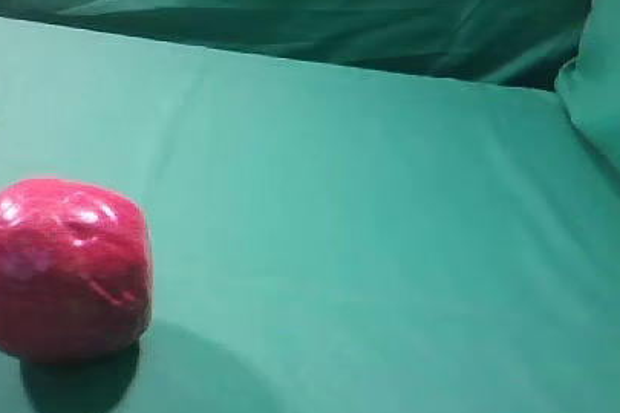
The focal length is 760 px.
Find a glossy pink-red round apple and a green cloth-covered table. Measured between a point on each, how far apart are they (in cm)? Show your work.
Glossy pink-red round apple: at (60, 271), depth ≈ 29.1 cm
Green cloth-covered table: at (430, 311), depth ≈ 40.1 cm
Difference across the image ≈ 16.5 cm
Depth difference = 40.1 - 29.1 = 11.0 cm
Distance = √(difference across the image² + depth difference²) = √(16.5² + 11.0²) = 19.8 cm
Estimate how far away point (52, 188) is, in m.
0.313
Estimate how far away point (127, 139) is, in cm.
52.5
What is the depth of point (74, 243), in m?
0.294
